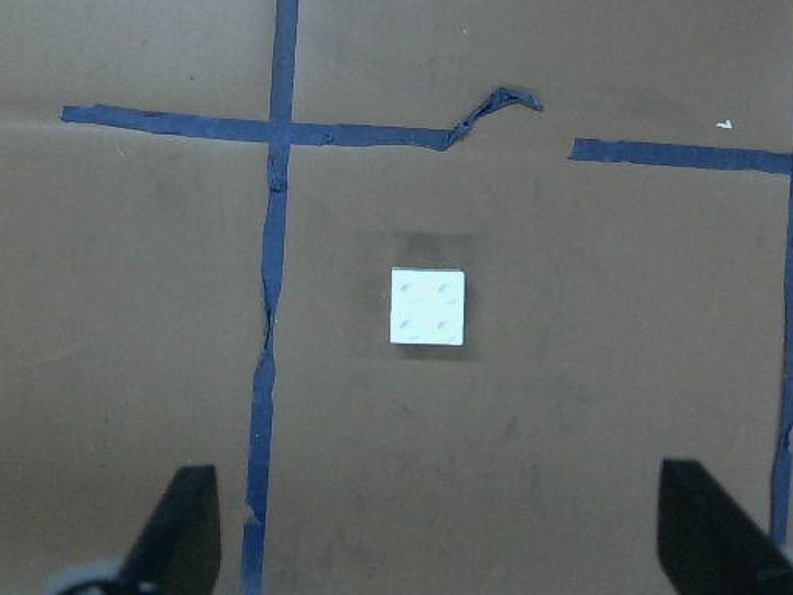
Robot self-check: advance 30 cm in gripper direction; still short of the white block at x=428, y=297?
No
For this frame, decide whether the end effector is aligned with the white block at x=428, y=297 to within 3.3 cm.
Yes
